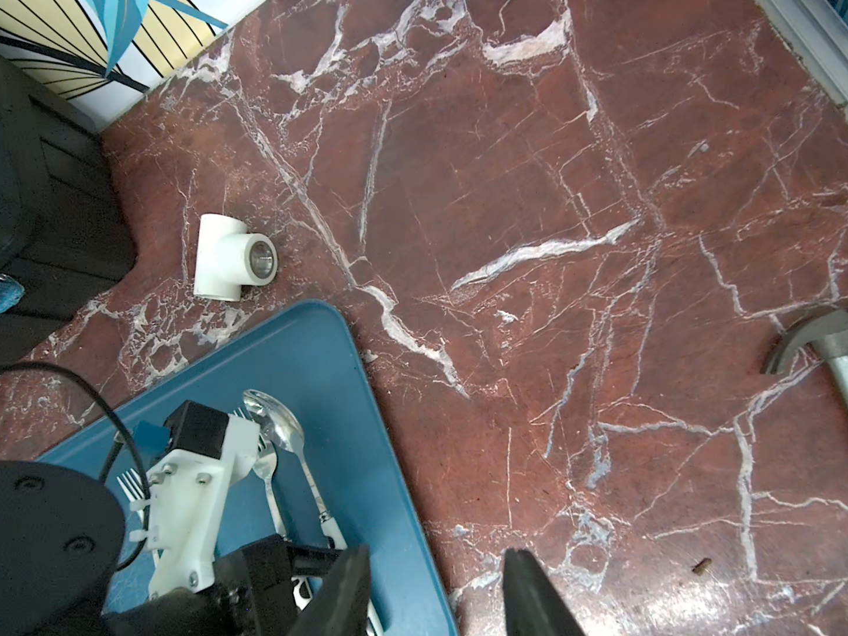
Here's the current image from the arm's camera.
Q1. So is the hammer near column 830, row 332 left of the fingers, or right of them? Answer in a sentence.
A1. With the gripper as reference, the hammer near column 830, row 332 sits to the right.

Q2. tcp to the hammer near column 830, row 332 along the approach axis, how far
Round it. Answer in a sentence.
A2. Counting only the direction the gripper points, the hammer near column 830, row 332 is ahead of the jaw tips by 13cm.

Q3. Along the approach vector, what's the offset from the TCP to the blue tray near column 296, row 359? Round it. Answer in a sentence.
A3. Looking down the gripper's axis, the fingertips are behind the blue tray near column 296, row 359 by 21cm.

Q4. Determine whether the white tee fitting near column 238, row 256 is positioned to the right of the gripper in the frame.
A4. nope

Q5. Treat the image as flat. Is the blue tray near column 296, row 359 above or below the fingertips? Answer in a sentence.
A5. The blue tray near column 296, row 359 appears above the fingertips in the image.

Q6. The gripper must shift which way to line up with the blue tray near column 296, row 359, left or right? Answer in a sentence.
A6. To grasp the blue tray near column 296, row 359, the jaws have to slide left.

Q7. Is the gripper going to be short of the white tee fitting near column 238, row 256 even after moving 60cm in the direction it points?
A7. nope

